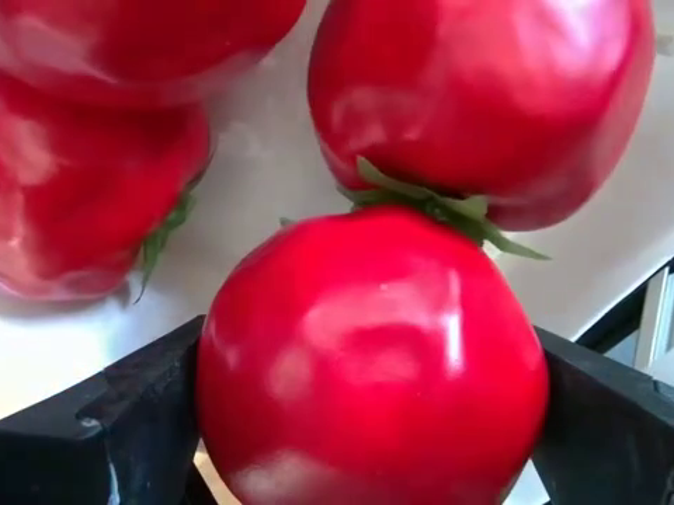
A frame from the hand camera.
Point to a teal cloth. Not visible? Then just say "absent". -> absent
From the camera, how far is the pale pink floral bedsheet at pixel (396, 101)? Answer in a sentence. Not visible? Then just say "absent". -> absent
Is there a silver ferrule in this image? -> no
